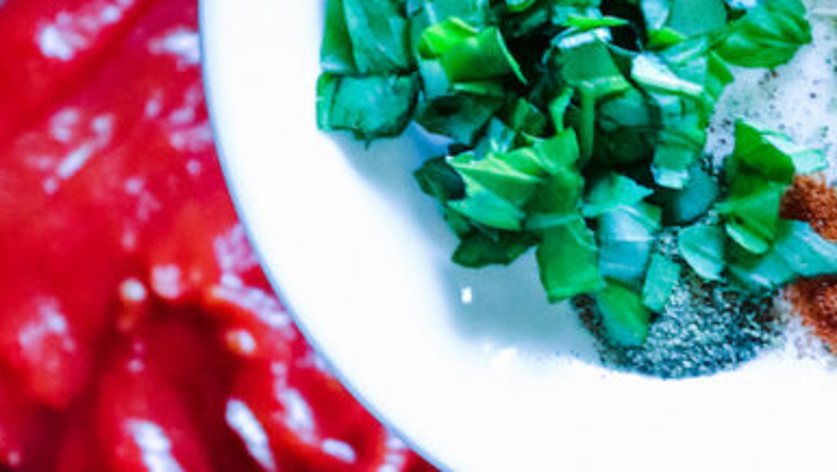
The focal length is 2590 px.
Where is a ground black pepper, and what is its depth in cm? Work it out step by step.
Location: (694, 329)
Opposite edges: (594, 342), (781, 318)
Apparent span = √((781 − 594)² + (342 − 318)²) = 189 px
Real span ≈ 2.2 cm
Distance from the camera = focal length × real span ÷ apparent span = 2590 × 2.2 ÷ 189 = 30.1 cm
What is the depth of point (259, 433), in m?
0.337
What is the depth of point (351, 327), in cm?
30.0
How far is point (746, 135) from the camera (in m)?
0.295
